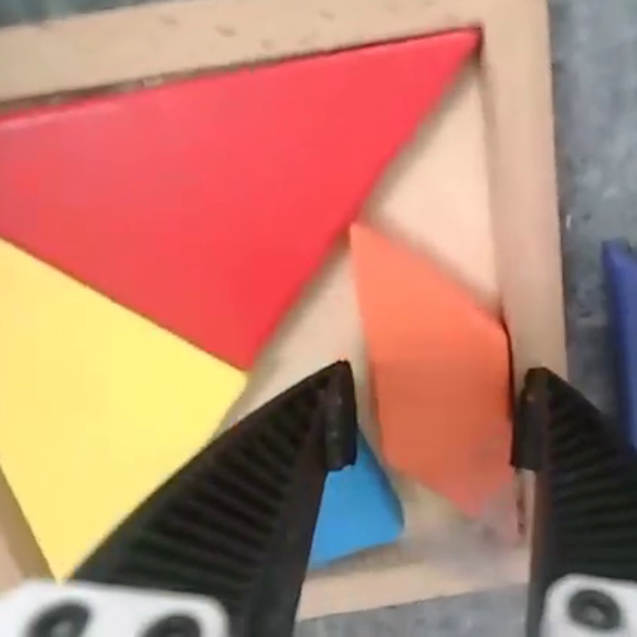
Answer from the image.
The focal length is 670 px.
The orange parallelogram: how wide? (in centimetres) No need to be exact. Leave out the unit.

3

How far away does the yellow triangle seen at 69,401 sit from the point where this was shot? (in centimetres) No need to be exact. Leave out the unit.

14

